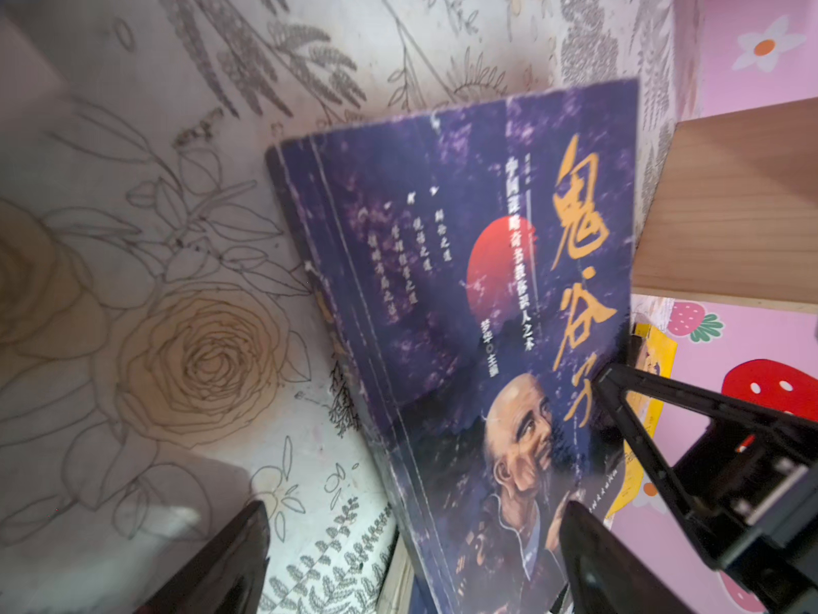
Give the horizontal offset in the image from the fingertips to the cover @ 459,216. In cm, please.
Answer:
1.3 cm right
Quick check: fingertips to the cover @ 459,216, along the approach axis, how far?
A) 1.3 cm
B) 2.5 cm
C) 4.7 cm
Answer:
C) 4.7 cm
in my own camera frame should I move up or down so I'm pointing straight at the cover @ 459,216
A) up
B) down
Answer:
A) up
